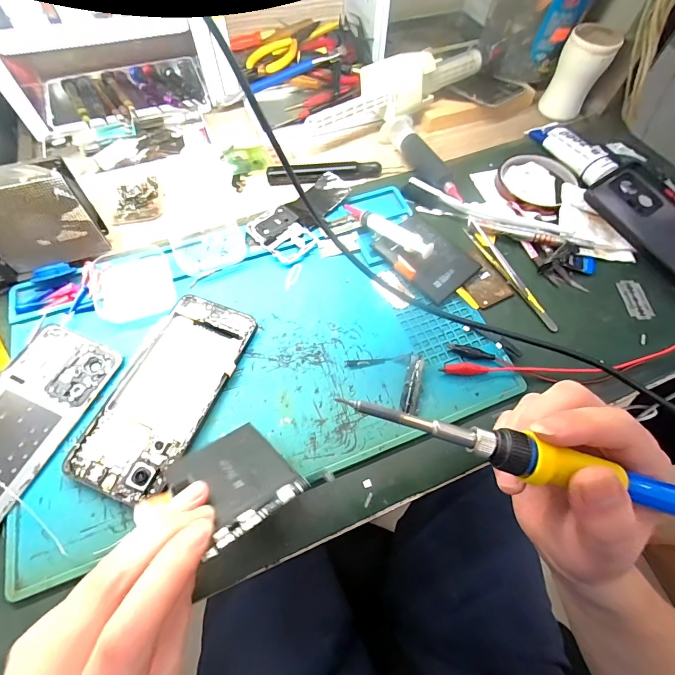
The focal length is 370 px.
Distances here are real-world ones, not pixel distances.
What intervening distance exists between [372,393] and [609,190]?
13.16 inches

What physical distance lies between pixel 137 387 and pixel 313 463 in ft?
0.485

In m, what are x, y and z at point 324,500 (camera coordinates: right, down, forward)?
(-0.009, 0.114, 0.258)

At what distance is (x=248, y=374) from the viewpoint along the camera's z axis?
11.77 inches

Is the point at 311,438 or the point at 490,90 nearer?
the point at 311,438

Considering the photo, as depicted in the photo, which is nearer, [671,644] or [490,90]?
[671,644]

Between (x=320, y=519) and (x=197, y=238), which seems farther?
(x=197, y=238)

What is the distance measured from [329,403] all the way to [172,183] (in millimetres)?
299

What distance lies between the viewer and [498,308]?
1.111ft

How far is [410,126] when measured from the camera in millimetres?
435

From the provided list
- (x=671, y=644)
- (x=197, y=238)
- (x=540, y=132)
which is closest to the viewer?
(x=671, y=644)

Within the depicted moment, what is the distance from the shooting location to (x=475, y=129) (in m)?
0.456

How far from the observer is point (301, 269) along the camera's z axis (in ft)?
1.140

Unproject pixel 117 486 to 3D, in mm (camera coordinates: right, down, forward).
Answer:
(-149, 101, 251)

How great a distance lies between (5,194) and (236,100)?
0.286 meters

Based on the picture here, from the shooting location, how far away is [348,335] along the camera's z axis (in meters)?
0.318

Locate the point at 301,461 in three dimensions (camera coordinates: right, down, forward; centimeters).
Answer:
(-2.6, 9.0, 26.9)

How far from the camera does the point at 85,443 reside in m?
0.265

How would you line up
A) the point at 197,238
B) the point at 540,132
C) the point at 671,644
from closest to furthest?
the point at 671,644 → the point at 197,238 → the point at 540,132

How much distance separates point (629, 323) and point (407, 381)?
0.215 m

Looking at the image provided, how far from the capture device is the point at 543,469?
0.531 feet

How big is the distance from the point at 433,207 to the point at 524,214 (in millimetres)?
93

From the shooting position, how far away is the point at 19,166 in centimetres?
28.3
